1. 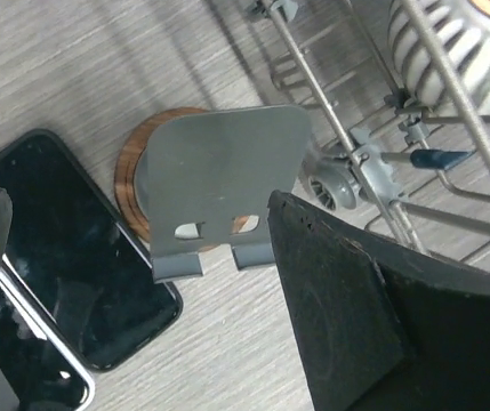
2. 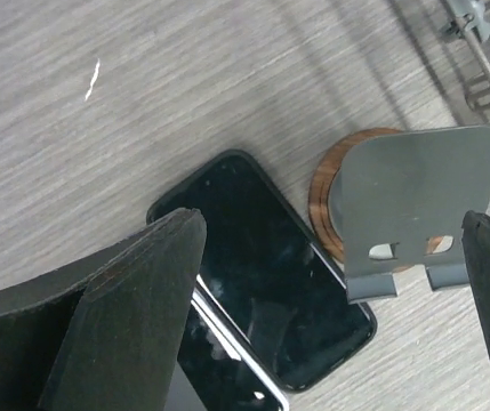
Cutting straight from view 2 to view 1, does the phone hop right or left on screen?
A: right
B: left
B
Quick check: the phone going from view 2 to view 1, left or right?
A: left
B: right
A
